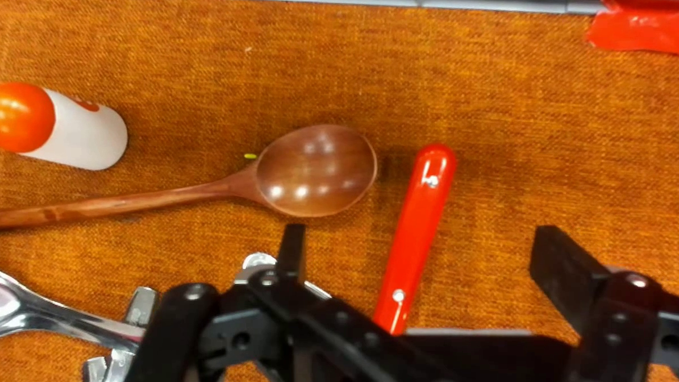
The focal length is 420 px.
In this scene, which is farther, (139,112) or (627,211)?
(139,112)

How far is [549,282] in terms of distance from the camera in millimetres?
147

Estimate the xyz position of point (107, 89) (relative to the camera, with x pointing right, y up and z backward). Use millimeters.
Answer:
(-119, 52, -216)

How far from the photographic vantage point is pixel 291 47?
0.20 meters

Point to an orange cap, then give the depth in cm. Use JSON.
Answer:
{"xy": [16, 117], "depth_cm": 15.8}

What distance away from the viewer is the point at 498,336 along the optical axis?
96 millimetres

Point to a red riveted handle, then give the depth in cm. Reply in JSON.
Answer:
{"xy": [415, 239], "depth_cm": 17.0}

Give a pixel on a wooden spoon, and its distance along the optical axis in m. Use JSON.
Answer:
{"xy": [316, 173], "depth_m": 0.183}

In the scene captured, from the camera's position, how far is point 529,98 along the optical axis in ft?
0.61

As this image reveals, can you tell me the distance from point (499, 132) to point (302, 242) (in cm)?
10.6

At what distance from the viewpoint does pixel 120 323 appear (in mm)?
196

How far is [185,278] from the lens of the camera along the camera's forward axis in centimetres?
20.3

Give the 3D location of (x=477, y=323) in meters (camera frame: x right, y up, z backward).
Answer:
(0.061, -0.059, -0.184)

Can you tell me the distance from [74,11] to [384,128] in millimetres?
177

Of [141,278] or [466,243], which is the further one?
[141,278]

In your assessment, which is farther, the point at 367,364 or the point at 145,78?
the point at 145,78

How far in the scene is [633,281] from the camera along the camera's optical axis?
0.12 m

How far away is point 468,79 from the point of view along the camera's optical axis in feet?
0.62

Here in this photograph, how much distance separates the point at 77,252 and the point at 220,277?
0.253ft

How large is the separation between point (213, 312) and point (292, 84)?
12.7cm
